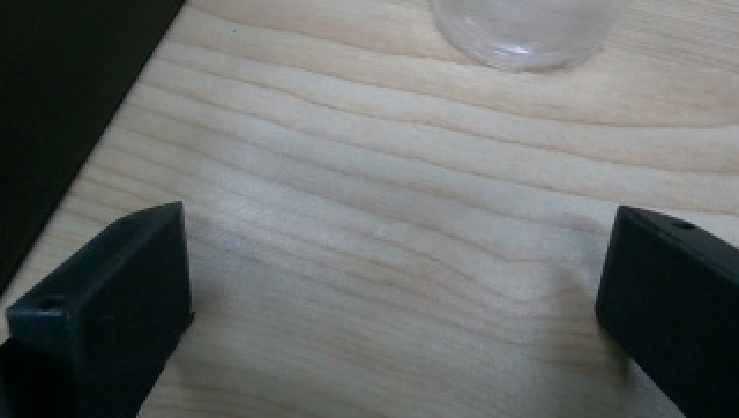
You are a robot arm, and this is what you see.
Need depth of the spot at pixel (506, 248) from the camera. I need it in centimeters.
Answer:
The camera is 10.7 cm from the spot at pixel (506, 248).
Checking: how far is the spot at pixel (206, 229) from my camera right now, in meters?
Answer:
The spot at pixel (206, 229) sits about 0.107 m away.
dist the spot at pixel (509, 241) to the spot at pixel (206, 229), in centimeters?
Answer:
They're about 6.5 cm apart.
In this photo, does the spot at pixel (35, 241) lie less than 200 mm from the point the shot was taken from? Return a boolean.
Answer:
true
